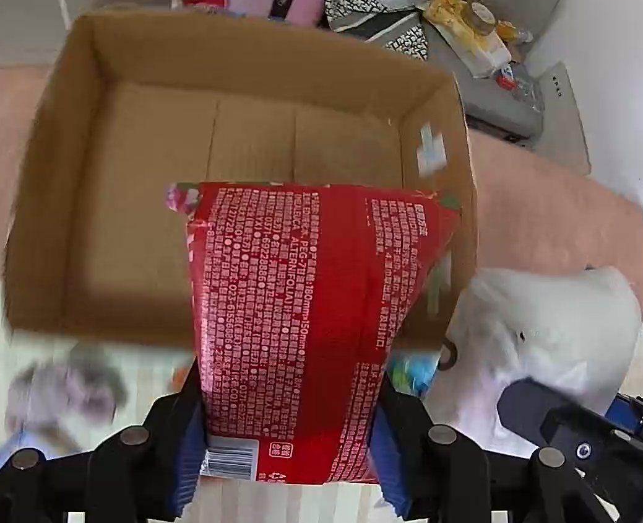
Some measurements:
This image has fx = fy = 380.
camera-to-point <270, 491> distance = 0.303 m
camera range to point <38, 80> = 0.273 m
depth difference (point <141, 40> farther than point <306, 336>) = 0.155 m
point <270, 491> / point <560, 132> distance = 1.060 m
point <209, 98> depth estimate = 0.324 m
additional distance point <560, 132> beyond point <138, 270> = 0.570 m
